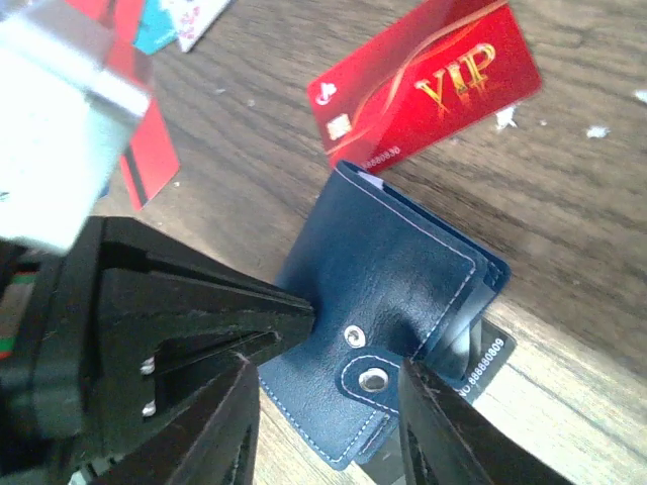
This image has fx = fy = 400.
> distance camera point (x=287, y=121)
Approximately 19.1 centimeters.
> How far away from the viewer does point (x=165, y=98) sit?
Approximately 24.7 centimeters.
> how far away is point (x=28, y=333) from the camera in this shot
Approximately 8.7 centimeters.
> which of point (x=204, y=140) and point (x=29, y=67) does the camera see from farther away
Point (x=204, y=140).
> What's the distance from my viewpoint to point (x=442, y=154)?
Approximately 14.8 centimeters.
